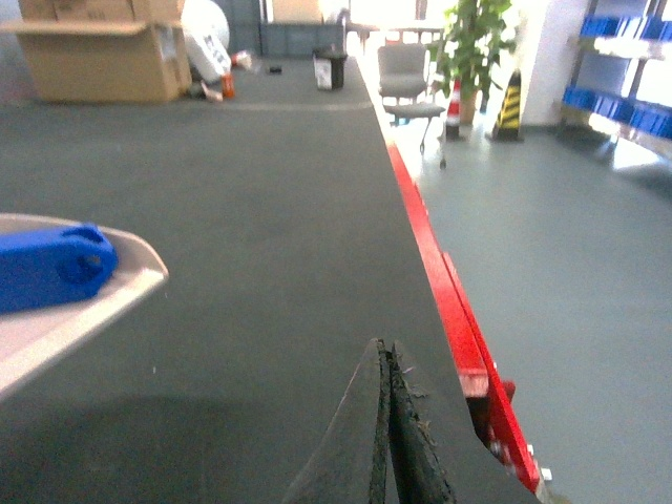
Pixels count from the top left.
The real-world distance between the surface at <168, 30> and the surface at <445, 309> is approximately 1.478 metres.
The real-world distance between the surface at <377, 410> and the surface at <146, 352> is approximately 0.390 metres.
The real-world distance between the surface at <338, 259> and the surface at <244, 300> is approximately 0.144 metres.
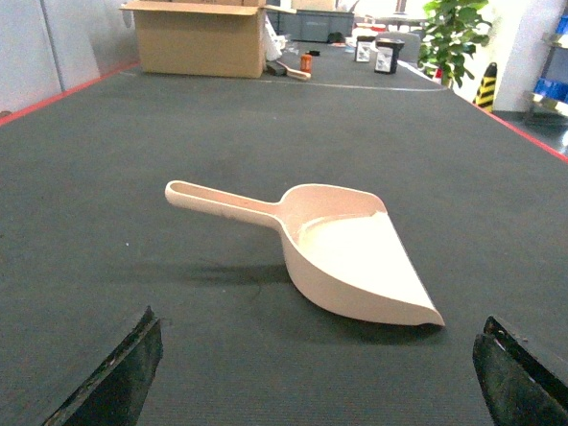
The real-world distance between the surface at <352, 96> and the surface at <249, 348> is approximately 1.100 metres.
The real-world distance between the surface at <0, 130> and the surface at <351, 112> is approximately 0.856 metres.
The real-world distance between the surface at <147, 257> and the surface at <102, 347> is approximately 0.396 metres.
